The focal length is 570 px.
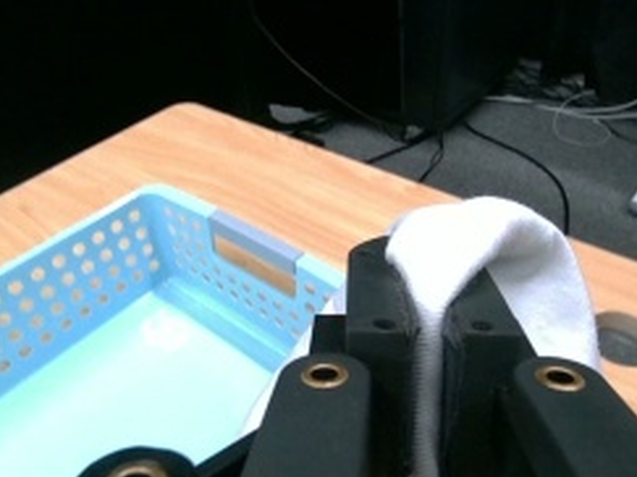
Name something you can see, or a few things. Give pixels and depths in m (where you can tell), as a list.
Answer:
- basket (119,258): 0.417 m
- cloth (486,252)

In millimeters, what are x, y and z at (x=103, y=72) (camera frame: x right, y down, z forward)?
(-477, -372, 1310)

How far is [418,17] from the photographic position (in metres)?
1.423

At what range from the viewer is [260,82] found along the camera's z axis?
5.534 ft

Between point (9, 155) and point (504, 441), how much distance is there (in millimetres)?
1326

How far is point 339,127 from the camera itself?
6.056 feet

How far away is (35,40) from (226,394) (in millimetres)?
1060

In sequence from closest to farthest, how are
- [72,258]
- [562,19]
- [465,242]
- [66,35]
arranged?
[465,242] → [72,258] → [66,35] → [562,19]

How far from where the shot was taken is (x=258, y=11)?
5.225ft

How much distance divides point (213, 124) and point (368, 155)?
3.624ft

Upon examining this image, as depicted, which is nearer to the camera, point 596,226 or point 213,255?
point 213,255

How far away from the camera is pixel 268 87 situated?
5.698 feet

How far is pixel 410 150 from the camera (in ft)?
5.664

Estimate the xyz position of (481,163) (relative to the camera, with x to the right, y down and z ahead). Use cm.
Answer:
(48.1, -22.0, 165.4)

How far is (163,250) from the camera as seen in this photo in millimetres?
441

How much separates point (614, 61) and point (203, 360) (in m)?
1.844

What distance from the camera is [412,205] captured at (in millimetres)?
513

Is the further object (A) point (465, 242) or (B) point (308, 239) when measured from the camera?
(B) point (308, 239)
